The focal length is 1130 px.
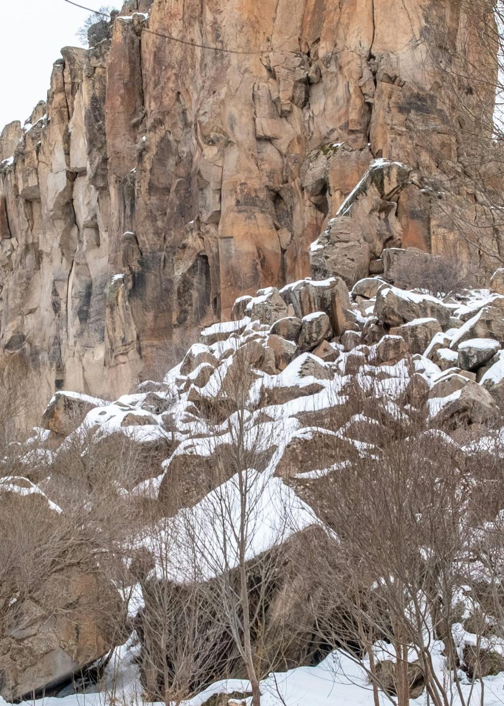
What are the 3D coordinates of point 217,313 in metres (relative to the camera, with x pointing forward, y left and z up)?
(43.03, 1.32, 1.54)

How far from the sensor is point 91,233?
49.7 metres

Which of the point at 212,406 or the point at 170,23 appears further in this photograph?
the point at 170,23

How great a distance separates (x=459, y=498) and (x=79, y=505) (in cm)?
1125

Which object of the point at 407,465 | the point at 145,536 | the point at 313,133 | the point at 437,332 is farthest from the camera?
the point at 313,133

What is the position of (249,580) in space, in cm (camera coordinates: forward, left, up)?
(2169, 6, -427)

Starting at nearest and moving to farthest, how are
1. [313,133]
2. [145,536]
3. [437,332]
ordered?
[145,536] → [437,332] → [313,133]

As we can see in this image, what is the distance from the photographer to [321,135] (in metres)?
42.4

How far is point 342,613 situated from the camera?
830 inches

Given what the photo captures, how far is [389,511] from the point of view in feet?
51.8

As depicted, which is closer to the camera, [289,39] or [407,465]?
[407,465]

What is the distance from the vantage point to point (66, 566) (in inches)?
994

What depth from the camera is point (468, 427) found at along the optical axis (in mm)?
23520

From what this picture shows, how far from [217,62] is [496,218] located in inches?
1214

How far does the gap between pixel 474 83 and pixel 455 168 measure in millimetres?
928

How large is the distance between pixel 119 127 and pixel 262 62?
8.20 metres

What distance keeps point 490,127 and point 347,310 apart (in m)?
20.8

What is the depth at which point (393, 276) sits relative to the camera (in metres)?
34.8

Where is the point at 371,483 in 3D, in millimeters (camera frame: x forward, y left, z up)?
(17148, -1795, -1947)

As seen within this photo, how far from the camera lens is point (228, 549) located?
2106cm

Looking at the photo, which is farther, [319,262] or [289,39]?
[289,39]

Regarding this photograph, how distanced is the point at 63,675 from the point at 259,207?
71.9 feet

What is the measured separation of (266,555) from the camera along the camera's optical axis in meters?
21.3
